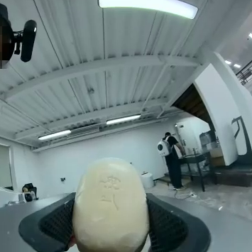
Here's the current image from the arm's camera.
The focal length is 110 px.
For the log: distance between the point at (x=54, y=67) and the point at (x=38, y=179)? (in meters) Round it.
About 4.3 m.

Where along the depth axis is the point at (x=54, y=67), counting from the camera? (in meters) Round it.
About 1.5 m.

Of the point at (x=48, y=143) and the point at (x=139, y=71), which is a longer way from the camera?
The point at (x=48, y=143).

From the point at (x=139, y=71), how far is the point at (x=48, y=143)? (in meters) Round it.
About 4.2 m.

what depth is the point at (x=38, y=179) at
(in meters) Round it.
About 3.1 m.

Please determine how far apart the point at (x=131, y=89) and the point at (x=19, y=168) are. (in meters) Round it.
About 4.4 m.

